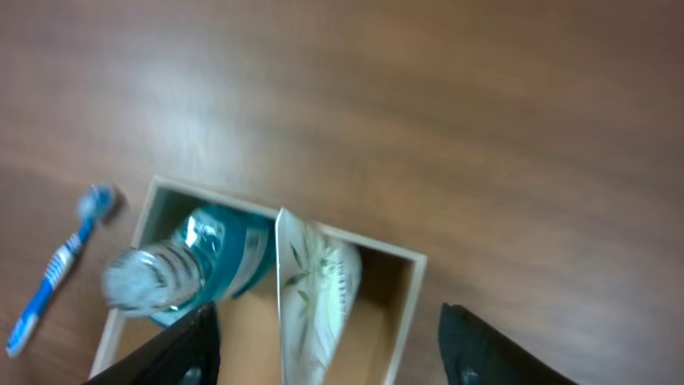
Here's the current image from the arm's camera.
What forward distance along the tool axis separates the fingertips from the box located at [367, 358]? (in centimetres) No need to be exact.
Projected onto the approach axis, the distance from the fingertips to the box located at [367, 358] comes to 15 cm.
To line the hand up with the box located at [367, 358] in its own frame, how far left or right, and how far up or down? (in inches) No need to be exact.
In the end effector's frame, pointing the fingers straight at the box located at [367, 358] calls for a shift of 1 in right and 8 in down.
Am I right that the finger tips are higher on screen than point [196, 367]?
Yes.
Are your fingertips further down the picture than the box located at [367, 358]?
No.
